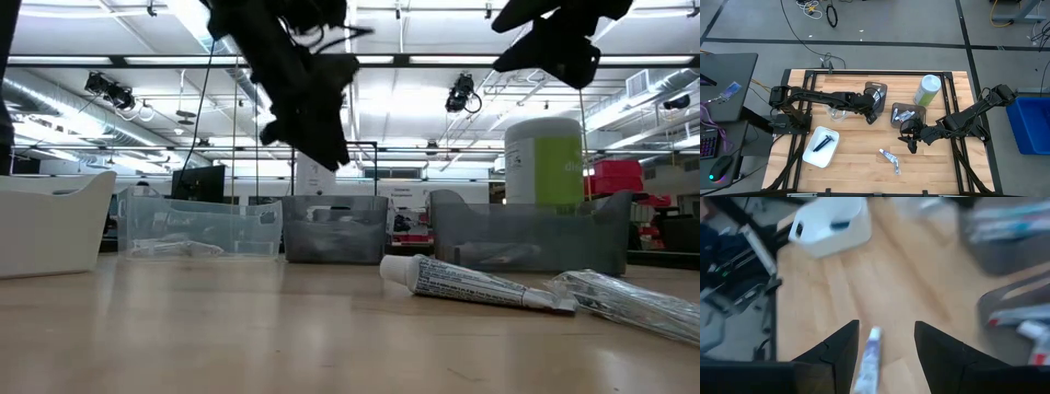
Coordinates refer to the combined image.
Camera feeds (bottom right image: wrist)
| sideways move to the tube at (868,353) | left: 0.8 in |
| Image-frame vertical shift to point the gripper at the tube at (868,353) | down |
| the tube at (868,353) distance along gripper axis | 5.3 in |
